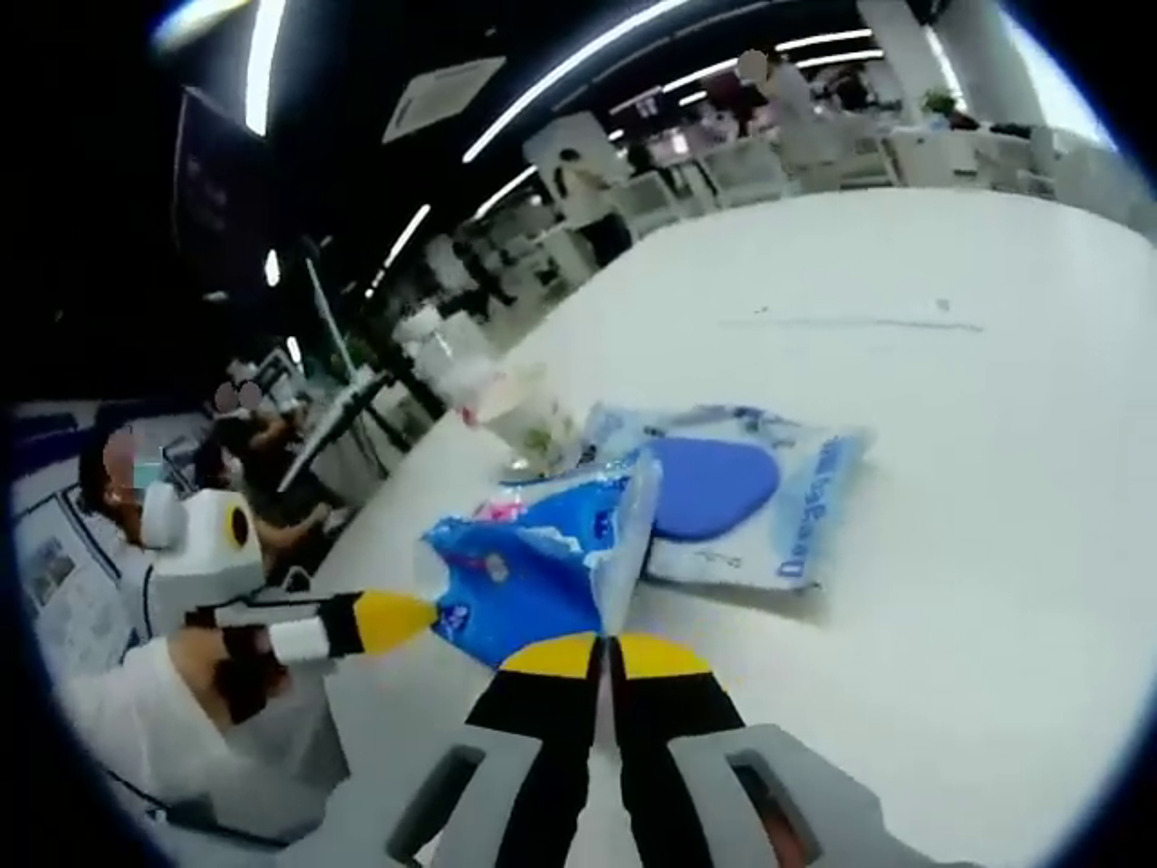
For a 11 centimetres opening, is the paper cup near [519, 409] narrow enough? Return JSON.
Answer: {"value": true}
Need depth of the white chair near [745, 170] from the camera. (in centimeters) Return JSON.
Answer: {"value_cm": 160.3}
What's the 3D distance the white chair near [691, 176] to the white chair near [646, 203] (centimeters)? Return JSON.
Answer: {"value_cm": 101.3}
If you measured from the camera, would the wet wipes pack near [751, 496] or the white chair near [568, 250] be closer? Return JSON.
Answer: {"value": "wet wipes pack"}
